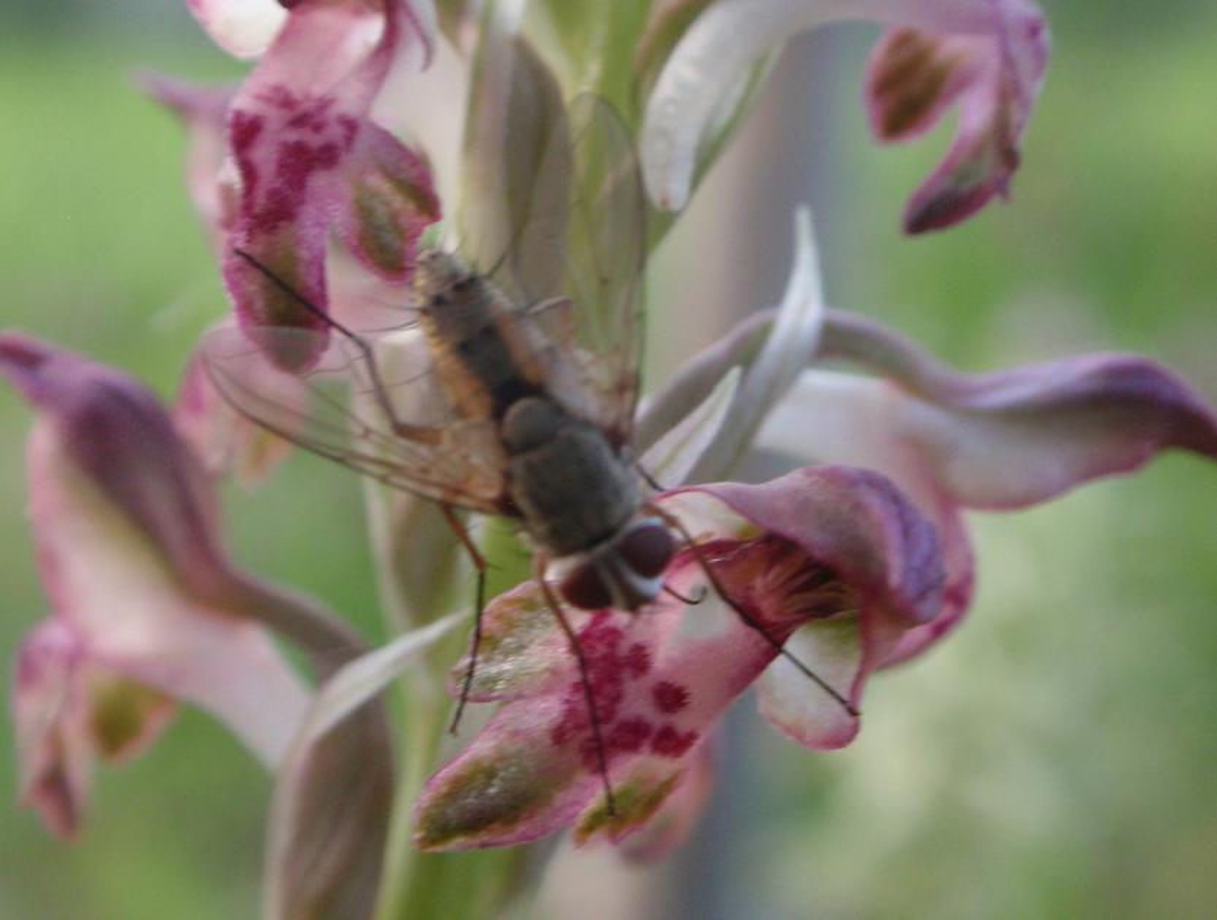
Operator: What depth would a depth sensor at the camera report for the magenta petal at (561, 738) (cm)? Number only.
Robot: 5.5
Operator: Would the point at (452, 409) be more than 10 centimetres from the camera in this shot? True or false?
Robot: False.
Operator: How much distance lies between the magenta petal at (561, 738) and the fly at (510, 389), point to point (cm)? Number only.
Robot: 0.8
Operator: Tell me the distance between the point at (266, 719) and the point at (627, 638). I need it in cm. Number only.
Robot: 1.8
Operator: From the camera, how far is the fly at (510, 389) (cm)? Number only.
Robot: 5.7
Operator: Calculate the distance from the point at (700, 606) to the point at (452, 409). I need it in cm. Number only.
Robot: 0.7
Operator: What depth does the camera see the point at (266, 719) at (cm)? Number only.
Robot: 7.1
